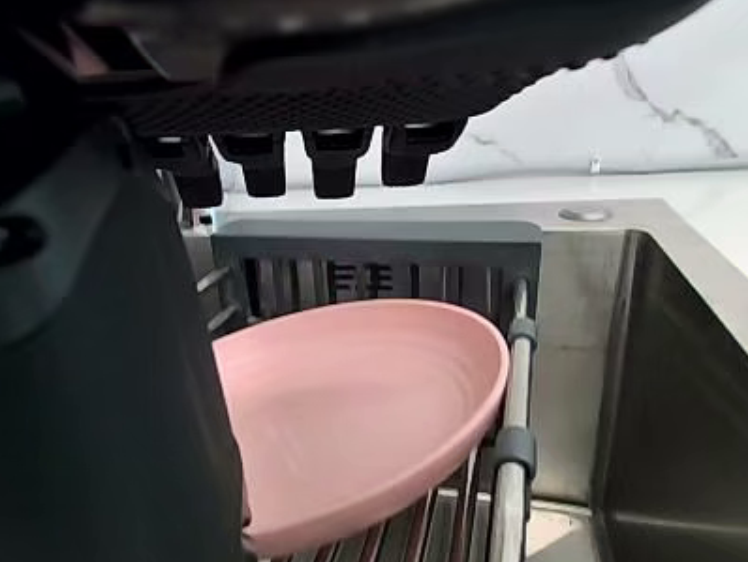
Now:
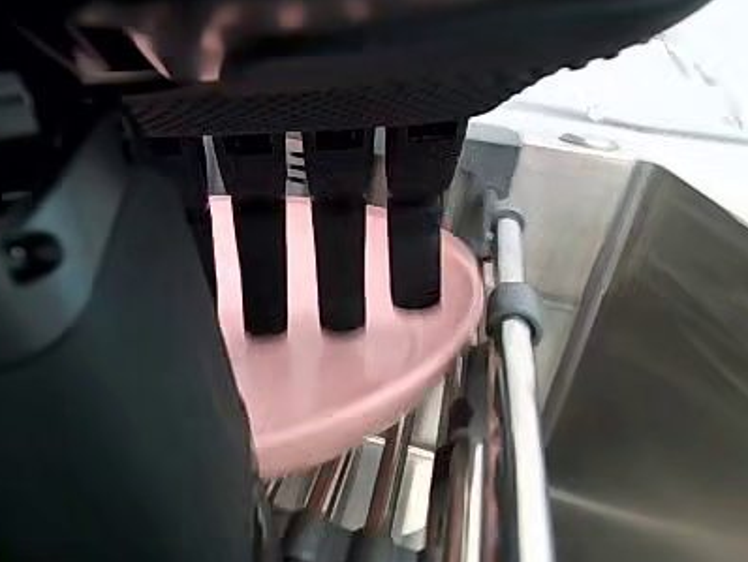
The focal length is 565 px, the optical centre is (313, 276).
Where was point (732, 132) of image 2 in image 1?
[725, 157]
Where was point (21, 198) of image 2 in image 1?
on the gripper
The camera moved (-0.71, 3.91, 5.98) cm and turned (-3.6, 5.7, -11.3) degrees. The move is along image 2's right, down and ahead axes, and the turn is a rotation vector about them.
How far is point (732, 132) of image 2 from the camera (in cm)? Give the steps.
In image 1: (725, 157)
Lens distortion: small
With the camera's turn undone = (725, 157) rotated by (3.6, -5.7, 11.3) degrees = (666, 202)
Parallax in y = 202 − 132 = 70 px
Pixels from centre = 202 − 276 = -74 px
Depth = (focal length × move down − pixels from centre × move ahead) / parallax = (565 × 3.91 − (-74) × 5.98) / 70 = (2209.15 − (-442.52)) / 70 = 2651.67 / 70 = 37.9 cm
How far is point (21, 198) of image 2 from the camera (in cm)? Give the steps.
In image 1: it moves with the camera, so can't triangulate
Depth by eye ≈ 4.9 cm
